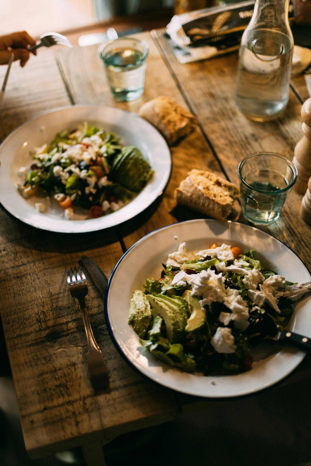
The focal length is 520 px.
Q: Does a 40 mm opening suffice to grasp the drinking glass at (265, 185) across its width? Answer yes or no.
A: No
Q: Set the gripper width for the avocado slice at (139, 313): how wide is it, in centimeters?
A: My estimate is 2.6 cm.
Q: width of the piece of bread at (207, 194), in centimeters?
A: 5.9 cm, roughly.
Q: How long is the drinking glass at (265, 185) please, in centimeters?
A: Looks like 10.3 cm.
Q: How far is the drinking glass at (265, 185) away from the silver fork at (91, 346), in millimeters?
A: Looks like 337 mm.
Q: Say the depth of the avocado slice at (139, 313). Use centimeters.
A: 62.6 cm or so.
